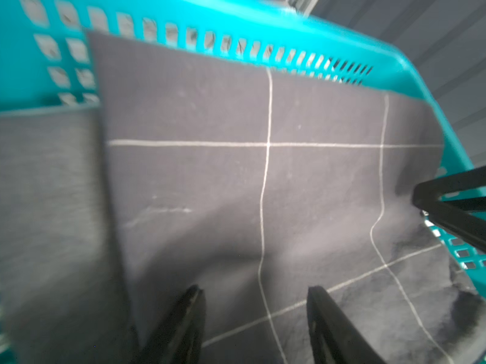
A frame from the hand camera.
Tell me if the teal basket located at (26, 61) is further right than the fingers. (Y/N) N.
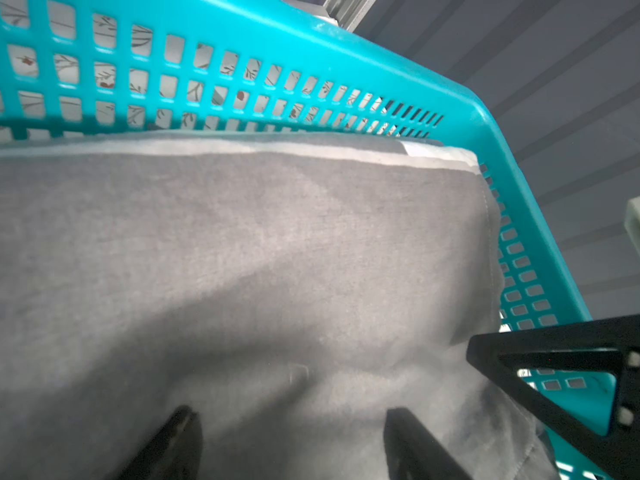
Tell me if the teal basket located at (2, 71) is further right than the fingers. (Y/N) N.
